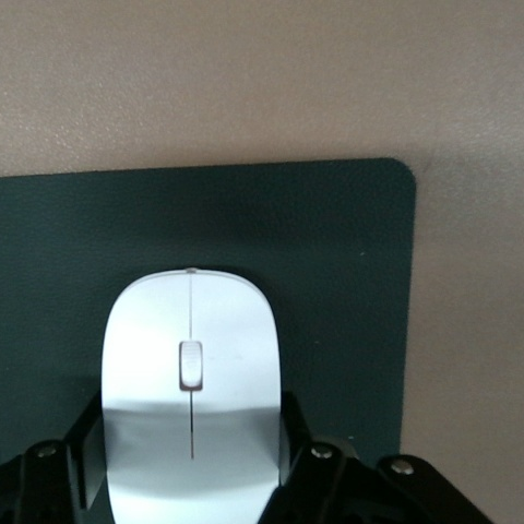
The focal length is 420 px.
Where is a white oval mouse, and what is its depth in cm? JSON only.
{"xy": [192, 379], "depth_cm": 13.5}
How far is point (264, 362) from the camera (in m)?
0.138
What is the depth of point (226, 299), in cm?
13.8
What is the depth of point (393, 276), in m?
0.151
